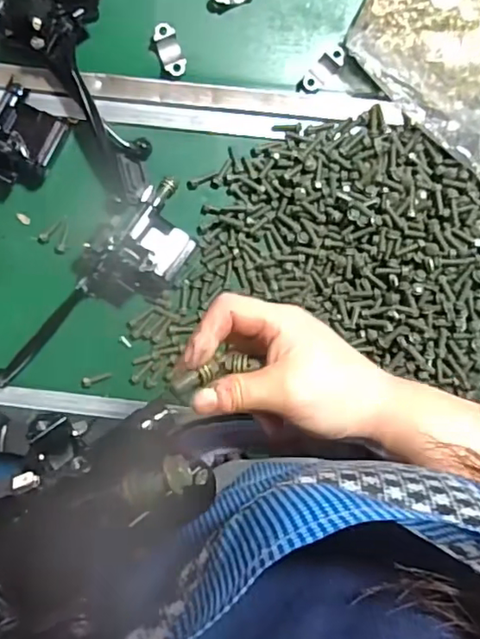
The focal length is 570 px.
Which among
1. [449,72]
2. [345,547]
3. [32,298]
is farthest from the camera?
[32,298]

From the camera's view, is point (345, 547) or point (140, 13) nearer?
point (345, 547)

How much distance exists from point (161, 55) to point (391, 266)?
26.7 cm

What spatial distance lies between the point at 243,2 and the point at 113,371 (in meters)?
0.345

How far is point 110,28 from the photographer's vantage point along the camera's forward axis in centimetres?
47.8

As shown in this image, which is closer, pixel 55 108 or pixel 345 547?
pixel 345 547

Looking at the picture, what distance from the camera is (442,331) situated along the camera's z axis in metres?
0.494

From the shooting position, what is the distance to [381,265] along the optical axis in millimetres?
488

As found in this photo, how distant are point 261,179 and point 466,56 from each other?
0.188m

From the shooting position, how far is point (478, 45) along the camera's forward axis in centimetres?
46.1

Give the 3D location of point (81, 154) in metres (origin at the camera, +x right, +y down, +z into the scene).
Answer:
(-0.143, -0.150, 0.497)

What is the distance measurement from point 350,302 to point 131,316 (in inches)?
7.70

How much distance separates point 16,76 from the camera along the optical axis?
0.476 metres

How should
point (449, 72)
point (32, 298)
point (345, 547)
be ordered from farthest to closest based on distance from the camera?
1. point (32, 298)
2. point (449, 72)
3. point (345, 547)

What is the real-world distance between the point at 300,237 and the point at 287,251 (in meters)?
0.017

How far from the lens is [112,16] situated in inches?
18.78

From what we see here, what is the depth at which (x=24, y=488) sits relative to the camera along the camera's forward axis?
0.779 ft

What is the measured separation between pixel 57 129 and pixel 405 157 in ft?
0.971

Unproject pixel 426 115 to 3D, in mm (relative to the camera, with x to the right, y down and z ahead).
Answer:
(154, -171, 478)

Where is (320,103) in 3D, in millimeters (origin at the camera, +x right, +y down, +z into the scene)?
(68, -187, 488)

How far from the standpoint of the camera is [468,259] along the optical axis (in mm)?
479

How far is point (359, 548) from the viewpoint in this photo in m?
0.175

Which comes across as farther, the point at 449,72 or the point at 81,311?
the point at 81,311
